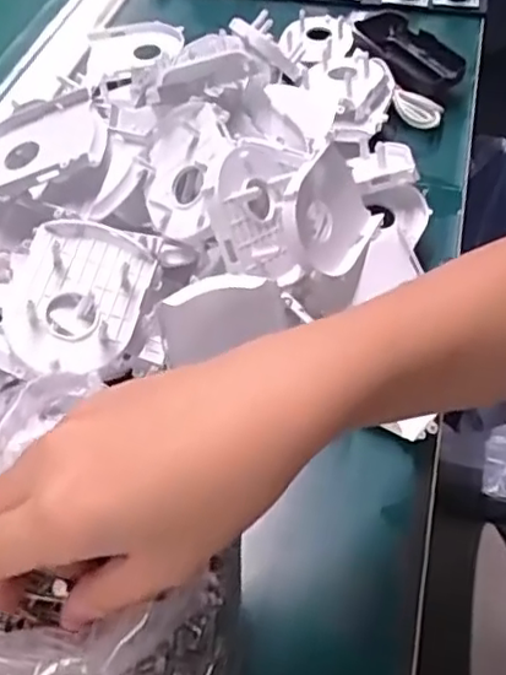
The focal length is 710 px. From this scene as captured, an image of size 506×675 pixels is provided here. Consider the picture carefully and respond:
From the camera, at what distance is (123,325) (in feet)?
1.240

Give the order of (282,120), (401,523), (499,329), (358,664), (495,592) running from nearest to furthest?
(499,329), (358,664), (401,523), (282,120), (495,592)

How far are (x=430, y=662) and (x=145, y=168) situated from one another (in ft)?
1.364

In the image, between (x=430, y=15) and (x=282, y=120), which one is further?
(x=430, y=15)

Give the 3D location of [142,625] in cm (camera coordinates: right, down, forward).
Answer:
(-3.5, 9.3, 24.8)

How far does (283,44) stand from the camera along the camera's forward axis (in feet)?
1.958

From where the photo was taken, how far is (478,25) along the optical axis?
0.630 meters

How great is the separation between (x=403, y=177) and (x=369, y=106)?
0.296 ft

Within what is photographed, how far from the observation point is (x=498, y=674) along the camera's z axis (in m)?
0.497

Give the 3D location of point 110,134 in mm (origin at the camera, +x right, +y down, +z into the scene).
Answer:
(-88, -126, 440)

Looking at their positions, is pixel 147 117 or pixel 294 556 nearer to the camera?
pixel 294 556

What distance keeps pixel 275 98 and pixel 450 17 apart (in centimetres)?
25.1

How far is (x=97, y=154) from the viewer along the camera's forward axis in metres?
0.413

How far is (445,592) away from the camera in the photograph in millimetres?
566

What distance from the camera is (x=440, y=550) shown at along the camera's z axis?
568 mm

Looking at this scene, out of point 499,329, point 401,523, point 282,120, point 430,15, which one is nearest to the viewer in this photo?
point 499,329

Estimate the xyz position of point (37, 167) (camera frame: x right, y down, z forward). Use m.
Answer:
(-0.128, -0.102, 0.427)

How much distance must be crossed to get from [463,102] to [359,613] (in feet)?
1.314

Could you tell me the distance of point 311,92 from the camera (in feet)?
1.685

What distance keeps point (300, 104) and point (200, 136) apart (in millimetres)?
121

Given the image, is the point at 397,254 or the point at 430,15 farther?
the point at 430,15

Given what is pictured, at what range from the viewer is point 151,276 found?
0.393m

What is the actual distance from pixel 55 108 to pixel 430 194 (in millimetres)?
265
